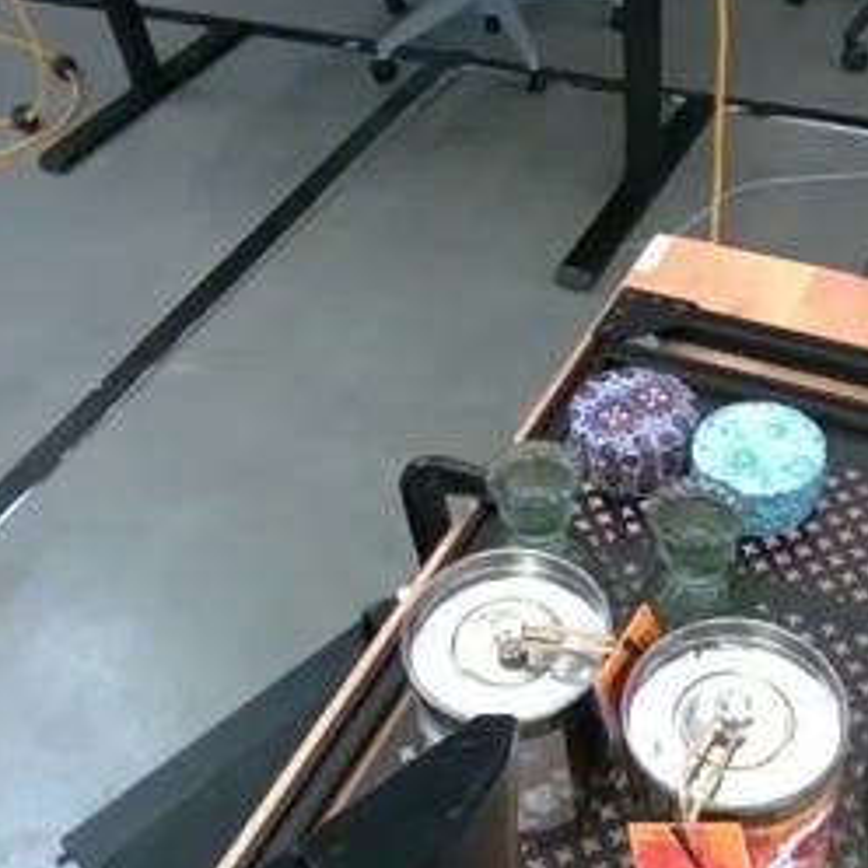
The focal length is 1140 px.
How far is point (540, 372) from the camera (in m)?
2.11
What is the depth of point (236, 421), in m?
2.06
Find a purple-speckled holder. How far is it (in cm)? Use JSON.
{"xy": [631, 414], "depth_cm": 54.5}
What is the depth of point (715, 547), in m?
0.43
